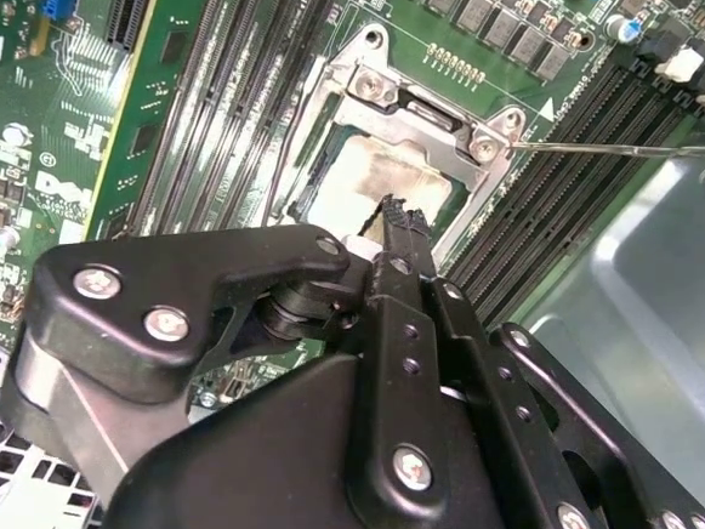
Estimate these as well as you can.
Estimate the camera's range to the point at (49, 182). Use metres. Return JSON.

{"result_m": 0.173}

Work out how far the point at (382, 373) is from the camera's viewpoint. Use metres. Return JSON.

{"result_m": 0.077}

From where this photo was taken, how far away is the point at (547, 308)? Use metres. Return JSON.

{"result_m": 0.209}

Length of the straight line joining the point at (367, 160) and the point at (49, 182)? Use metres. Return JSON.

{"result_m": 0.115}

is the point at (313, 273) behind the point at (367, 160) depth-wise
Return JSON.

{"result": false}

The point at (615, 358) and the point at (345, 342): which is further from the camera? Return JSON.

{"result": "point at (615, 358)"}

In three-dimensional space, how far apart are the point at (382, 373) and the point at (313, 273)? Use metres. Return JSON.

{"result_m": 0.035}

